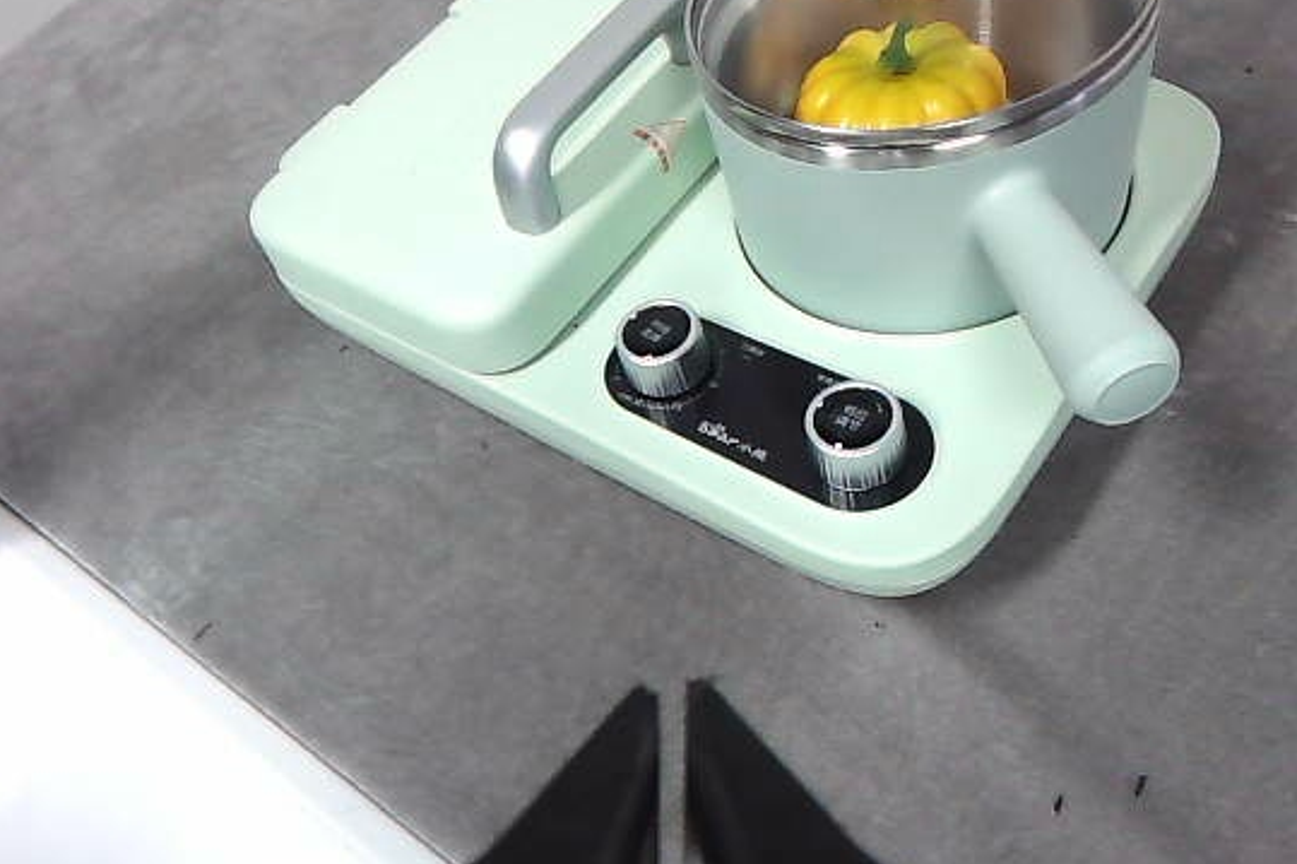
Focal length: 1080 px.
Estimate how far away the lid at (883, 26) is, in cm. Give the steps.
Real span ≈ 15.4 cm
Edge pixels: (689, 26), (1153, 26)
Span in pixels = 1153 − 689 = 464 px
Distance from the camera = focal length × real span ÷ span in pixels = 1080 × 15.4 ÷ 464 = 35.8 cm
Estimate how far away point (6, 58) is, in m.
0.814
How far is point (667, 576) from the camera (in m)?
0.431
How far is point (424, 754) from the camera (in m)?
0.410
